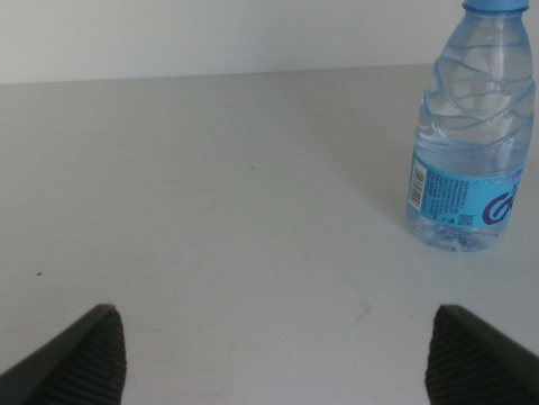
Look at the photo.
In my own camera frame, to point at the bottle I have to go up.
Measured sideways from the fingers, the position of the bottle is 0.117m to the right.
